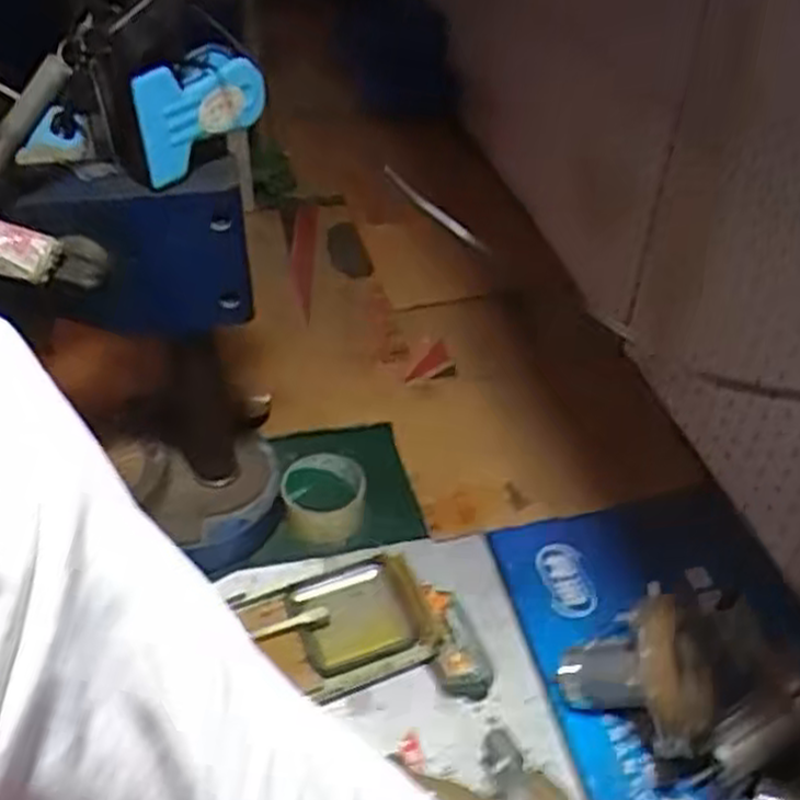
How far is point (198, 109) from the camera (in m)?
0.606
